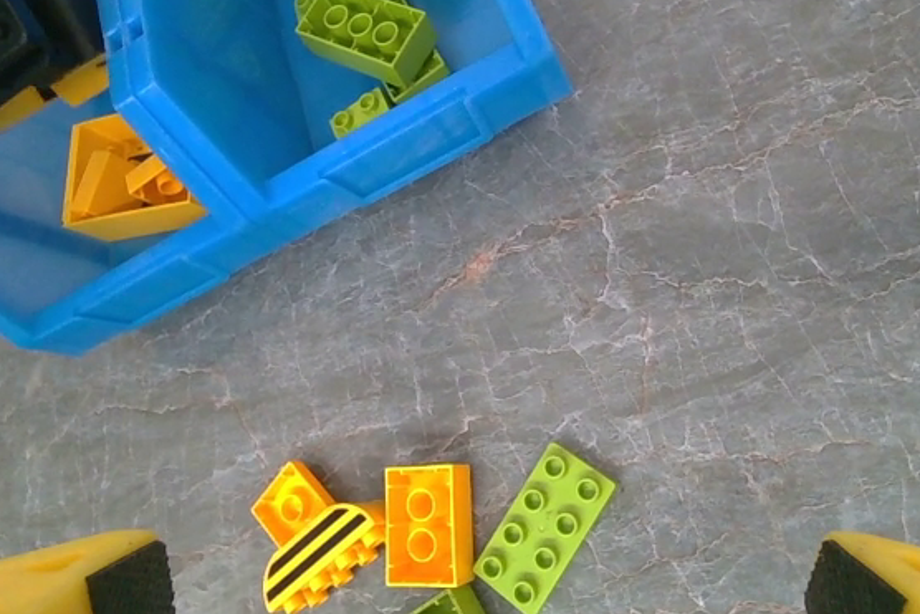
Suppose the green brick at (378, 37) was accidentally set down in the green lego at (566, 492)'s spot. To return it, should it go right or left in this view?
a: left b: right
a

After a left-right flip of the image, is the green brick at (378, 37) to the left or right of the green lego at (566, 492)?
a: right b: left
a

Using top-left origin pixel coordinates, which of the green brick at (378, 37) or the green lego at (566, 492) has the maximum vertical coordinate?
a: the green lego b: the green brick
a

